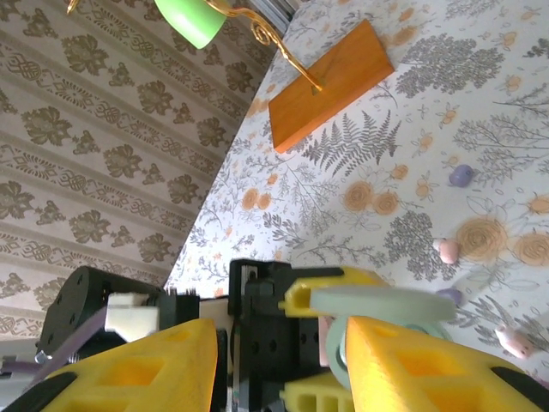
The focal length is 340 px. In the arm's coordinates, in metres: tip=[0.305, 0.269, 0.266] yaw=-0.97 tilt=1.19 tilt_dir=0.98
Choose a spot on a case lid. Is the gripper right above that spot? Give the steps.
Case lid: at (382, 305)
Spot straight below the gripper: (514, 390)
Gap right in the image ~ 0.010 m (measured parallel to the ground, though from here the point appears left of the landing spot)
Gap up in the image ~ 0.016 m
Image right, in the arm's axes = (cos(yaw), sin(yaw)) = (cos(-0.97), sin(-0.97)) = (0.565, -0.825)
Image up, in the arm's axes = (-sin(yaw), cos(yaw)) = (0.825, 0.565)
Move = gap right * image right + gap up * image up = 0.010 * (0.565, -0.825) + 0.016 * (0.825, 0.565) = (0.019, 0.001) m
Target = tip + move = (0.305, 0.269) + (0.019, 0.001) = (0.324, 0.270) m
Distance to move = sqrt(0.019**2 + 0.001**2) = 0.019 m
Lined up (within 0.02 m)? 0.019 < 0.02, so yes
